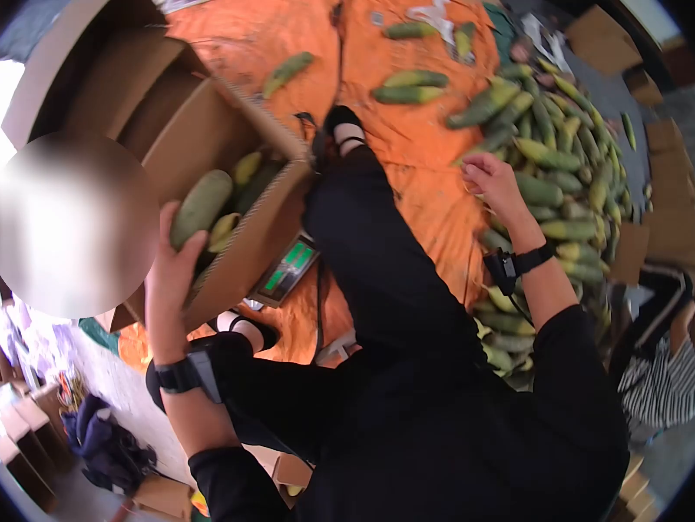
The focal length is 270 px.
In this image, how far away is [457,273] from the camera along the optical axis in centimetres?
73.0

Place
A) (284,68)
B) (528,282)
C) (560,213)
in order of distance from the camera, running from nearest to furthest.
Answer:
1. (528,282)
2. (560,213)
3. (284,68)

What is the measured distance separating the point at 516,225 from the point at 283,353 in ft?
2.139

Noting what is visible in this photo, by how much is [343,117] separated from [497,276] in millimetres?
574

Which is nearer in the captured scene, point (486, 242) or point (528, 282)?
point (528, 282)

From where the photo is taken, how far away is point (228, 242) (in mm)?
284

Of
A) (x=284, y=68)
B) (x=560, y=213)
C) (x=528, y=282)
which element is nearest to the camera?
(x=528, y=282)

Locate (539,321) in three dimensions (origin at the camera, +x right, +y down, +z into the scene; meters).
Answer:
(0.274, 0.086, 0.304)

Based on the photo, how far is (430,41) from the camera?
665mm

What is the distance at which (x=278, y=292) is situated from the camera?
0.667 metres

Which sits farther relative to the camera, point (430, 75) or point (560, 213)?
point (430, 75)

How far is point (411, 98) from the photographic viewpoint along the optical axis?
663 millimetres

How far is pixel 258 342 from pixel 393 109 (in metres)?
0.720

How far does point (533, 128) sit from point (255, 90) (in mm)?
889

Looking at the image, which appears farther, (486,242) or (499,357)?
(486,242)

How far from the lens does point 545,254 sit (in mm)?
551

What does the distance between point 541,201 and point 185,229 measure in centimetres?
79.8

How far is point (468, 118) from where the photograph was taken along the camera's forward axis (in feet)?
2.156

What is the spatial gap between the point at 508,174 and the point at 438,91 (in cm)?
53.1

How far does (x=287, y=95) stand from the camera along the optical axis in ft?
2.140

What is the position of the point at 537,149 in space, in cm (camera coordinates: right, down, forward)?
(55.2, -32.1, 58.3)

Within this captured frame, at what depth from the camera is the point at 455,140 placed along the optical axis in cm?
70.9

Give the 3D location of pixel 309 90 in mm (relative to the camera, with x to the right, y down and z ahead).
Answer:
(-108, -489, 652)
